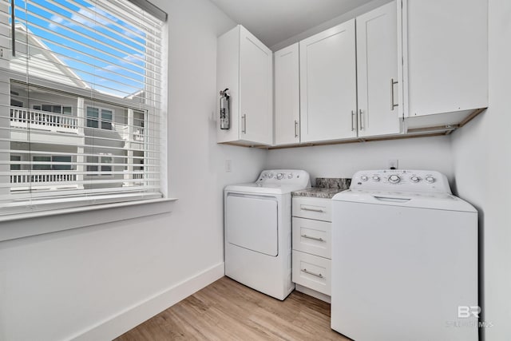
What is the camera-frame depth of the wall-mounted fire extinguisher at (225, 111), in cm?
188.3
